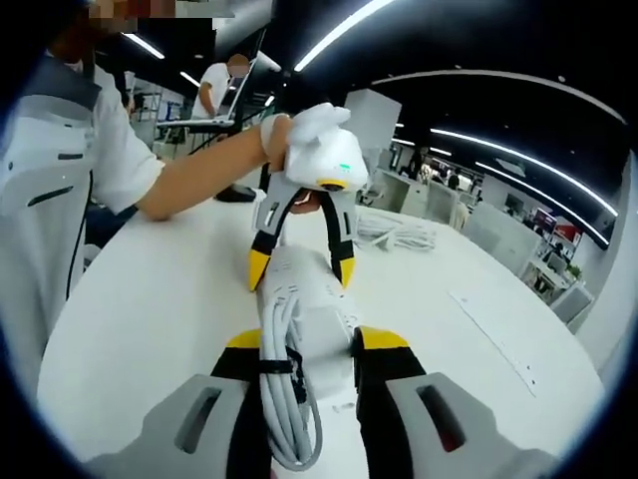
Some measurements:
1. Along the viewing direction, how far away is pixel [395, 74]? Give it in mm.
Roughly 2853 mm from the viewpoint.
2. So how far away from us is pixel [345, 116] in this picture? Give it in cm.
Pixel [345, 116] sits about 16.7 cm away.
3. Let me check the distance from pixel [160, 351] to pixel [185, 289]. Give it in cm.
It's about 8.6 cm.
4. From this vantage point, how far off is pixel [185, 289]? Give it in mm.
It's roughly 198 mm from the lens.
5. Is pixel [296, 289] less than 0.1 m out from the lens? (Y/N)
N.
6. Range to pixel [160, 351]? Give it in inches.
Depth: 4.9 in.
